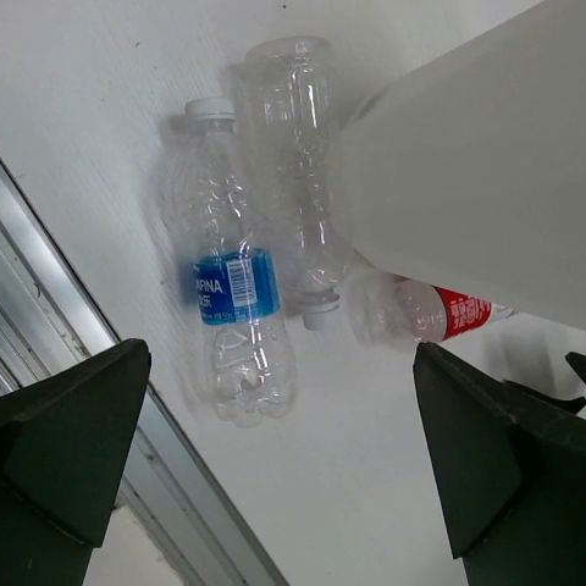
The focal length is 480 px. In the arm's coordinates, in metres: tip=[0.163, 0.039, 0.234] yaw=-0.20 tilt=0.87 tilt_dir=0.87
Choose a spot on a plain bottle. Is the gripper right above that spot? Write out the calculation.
Plain bottle: at (305, 183)
Spot straight below the gripper: (134, 280)
Error right in the picture ≈ 0.124 m
Error up in the picture ≈ 0.070 m
Picture right, in the arm's axes = (cos(yaw), sin(yaw)) = (cos(-0.20), sin(-0.20)) = (0.980, -0.199)
Picture up, in the arm's axes = (-sin(yaw), cos(yaw)) = (0.199, 0.980)
Move = error right · picture right + error up · picture up = 0.124 · (0.980, -0.199) + 0.070 · (0.199, 0.980) = (0.135, 0.044) m
Target = tip + move = (0.163, 0.039) + (0.135, 0.044) = (0.298, 0.083) m
Distance to move = √(0.135² + 0.044²) = 0.142 m
Lined up (within 0.02 m)? 0.142 ≥ 0.02, so no
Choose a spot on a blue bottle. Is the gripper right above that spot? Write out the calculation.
Blue bottle: at (235, 299)
Spot straight below the gripper: (134, 280)
Error right in the picture ≈ 0.052 m
Error up in the picture ≈ -0.011 m
Picture right, in the arm's axes = (cos(yaw), sin(yaw)) = (cos(-0.20), sin(-0.20)) = (0.980, -0.199)
Picture up, in the arm's axes = (-sin(yaw), cos(yaw)) = (0.199, 0.980)
Move = error right · picture right + error up · picture up = 0.052 · (0.980, -0.199) + (-0.011) · (0.199, 0.980) = (0.049, -0.021) m
Target = tip + move = (0.163, 0.039) + (0.049, -0.021) = (0.212, 0.018) m
Distance to move = √(0.049² + (-0.021)²) = 0.053 m
Lined up (within 0.02 m)? 0.053 ≥ 0.02, so no
